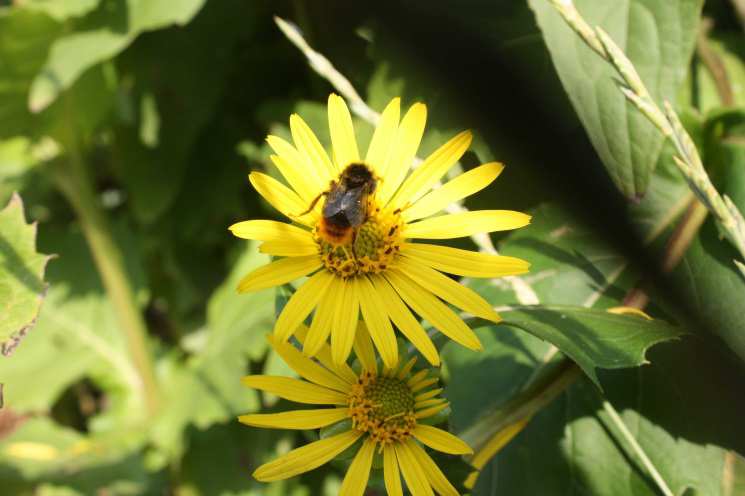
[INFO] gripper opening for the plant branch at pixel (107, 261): 0.9 centimeters.
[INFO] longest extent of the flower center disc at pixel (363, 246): 1.6 centimeters.
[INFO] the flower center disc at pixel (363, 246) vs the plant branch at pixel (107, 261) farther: The plant branch.
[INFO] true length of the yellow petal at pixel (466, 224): 2.4 centimeters.
